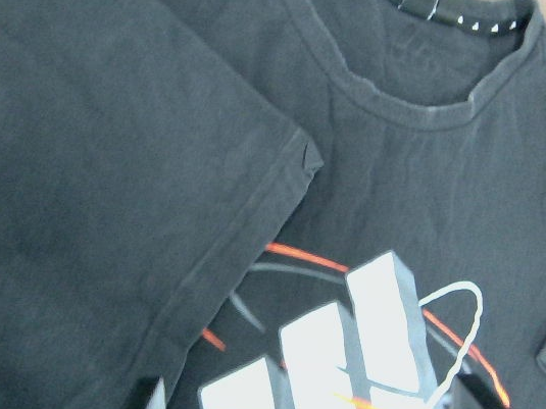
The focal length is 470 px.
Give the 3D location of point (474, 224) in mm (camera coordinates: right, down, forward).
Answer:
(136, 14, 323)

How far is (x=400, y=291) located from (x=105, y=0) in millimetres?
234

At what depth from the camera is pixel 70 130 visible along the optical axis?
0.761 feet

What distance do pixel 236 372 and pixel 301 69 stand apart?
18.0 centimetres

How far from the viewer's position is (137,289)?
0.786 feet

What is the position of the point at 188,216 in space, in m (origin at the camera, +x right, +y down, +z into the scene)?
(-0.045, 0.007, 0.252)

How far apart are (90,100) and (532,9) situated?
0.329 metres

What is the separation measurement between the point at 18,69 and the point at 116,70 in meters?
0.045

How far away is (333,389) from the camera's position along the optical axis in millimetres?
268

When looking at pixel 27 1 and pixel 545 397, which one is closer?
pixel 27 1

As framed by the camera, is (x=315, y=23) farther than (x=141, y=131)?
Yes

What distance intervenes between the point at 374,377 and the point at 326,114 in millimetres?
161

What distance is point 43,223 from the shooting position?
22.3 centimetres

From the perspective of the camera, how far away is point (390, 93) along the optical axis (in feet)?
1.005

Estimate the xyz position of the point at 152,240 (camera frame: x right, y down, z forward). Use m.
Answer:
(-0.062, 0.018, 0.244)

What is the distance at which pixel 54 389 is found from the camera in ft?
0.705

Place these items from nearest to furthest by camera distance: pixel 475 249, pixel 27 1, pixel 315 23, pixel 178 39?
pixel 27 1 → pixel 178 39 → pixel 315 23 → pixel 475 249

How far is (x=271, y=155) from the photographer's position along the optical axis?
268 mm

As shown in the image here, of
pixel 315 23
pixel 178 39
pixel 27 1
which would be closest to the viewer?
pixel 27 1

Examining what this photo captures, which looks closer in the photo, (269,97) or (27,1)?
(27,1)

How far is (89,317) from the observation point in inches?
8.91

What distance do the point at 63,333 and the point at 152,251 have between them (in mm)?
56

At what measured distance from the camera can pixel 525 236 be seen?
335mm
